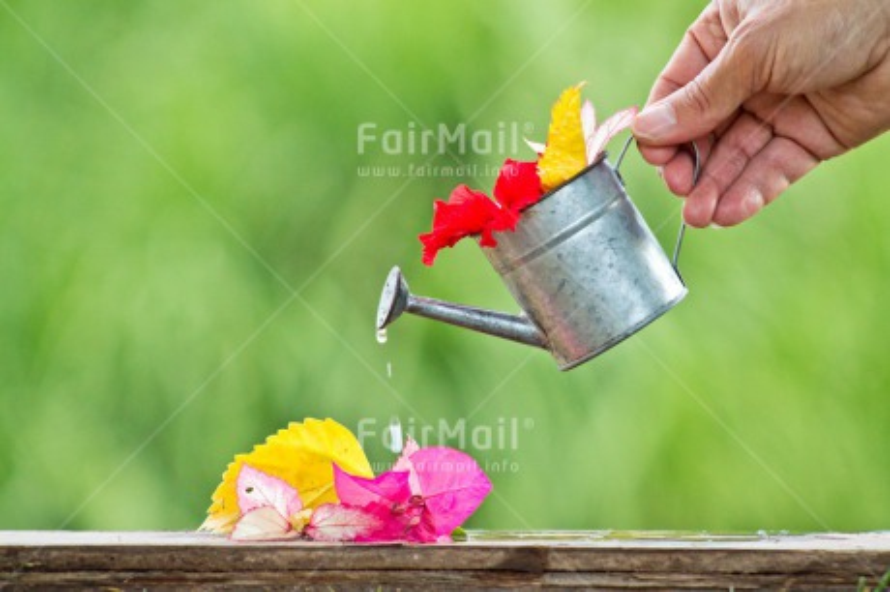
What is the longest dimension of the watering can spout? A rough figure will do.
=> 68 mm
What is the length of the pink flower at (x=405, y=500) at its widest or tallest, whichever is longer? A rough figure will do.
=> 68 mm
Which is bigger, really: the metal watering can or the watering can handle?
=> The metal watering can
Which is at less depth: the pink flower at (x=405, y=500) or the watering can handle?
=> The pink flower
